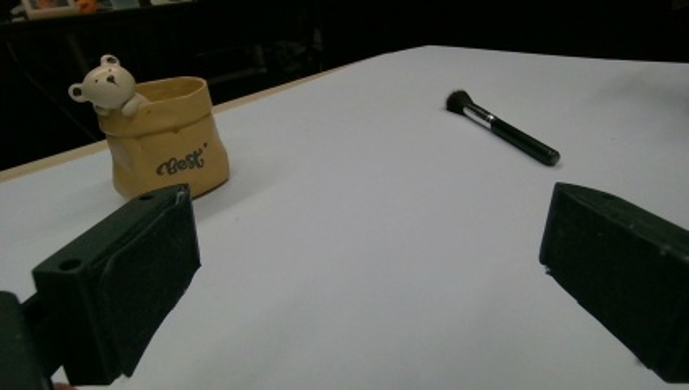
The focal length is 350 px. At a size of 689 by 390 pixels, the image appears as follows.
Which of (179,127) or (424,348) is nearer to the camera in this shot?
(424,348)

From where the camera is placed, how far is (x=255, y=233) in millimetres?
217

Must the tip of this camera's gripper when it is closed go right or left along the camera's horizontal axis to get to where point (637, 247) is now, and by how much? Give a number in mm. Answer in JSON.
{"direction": "right", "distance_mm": 45}

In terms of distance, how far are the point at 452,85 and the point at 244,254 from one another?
0.37 m

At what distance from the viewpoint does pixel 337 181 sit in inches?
10.43

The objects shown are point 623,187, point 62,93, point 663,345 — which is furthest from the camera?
point 62,93

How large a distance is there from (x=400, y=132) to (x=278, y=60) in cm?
170.0

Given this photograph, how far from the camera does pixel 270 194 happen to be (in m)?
0.26

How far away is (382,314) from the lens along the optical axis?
0.16m

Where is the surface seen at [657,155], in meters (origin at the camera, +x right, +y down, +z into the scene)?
(0.239, -0.030, 0.265)

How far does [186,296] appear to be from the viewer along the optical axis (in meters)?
0.18

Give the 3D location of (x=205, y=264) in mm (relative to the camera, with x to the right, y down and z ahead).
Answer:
(-77, 39, 196)

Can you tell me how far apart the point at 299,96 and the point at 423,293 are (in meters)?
0.35

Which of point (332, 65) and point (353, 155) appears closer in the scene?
point (353, 155)

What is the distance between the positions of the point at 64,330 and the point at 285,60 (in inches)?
78.18

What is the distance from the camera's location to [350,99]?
0.44 m

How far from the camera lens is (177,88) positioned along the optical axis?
0.927 ft

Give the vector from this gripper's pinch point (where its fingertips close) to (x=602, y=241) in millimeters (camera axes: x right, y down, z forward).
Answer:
(44, 3, -39)

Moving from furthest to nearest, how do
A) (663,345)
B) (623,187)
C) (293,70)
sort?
(293,70) → (623,187) → (663,345)

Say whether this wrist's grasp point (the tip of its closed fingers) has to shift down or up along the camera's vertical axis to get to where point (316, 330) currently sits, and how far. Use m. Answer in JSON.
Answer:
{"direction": "down", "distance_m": 0.053}

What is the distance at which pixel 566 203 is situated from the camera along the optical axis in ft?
0.27

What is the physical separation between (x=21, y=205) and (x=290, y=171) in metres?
0.21

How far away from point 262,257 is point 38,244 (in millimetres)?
151

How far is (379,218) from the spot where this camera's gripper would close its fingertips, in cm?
11.0

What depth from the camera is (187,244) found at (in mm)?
89

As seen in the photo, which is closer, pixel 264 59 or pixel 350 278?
pixel 350 278

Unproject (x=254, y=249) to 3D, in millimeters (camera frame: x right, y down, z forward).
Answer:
(-51, 32, 204)
